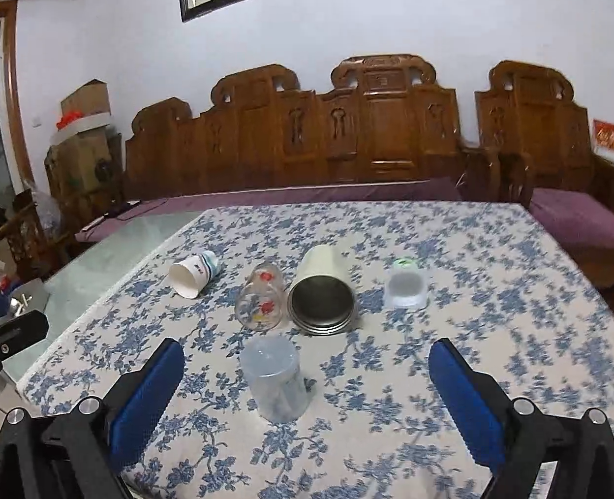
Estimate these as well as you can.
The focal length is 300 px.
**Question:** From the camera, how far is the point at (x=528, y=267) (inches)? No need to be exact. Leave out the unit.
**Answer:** 18

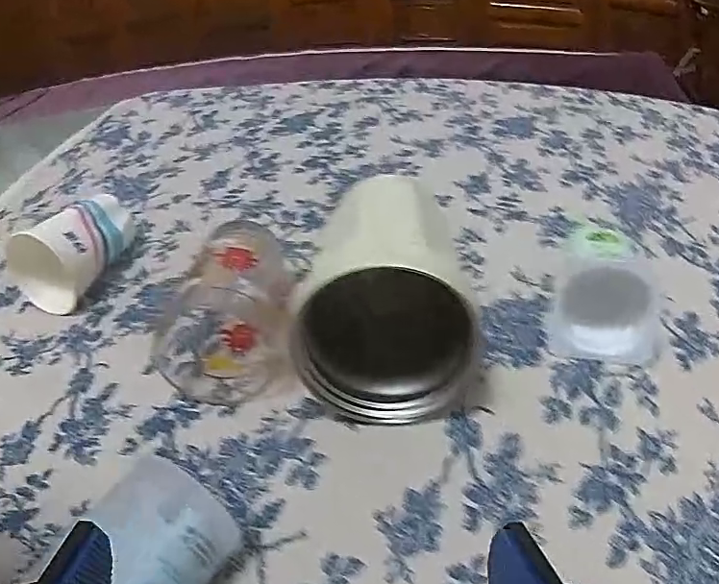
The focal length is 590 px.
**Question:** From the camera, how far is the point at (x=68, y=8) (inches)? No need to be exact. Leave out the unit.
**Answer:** 57

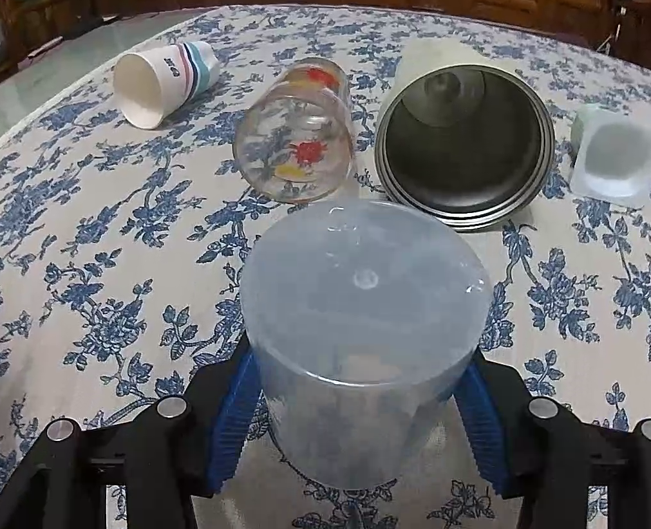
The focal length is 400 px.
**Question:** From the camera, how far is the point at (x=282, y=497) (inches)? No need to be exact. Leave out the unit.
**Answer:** 5

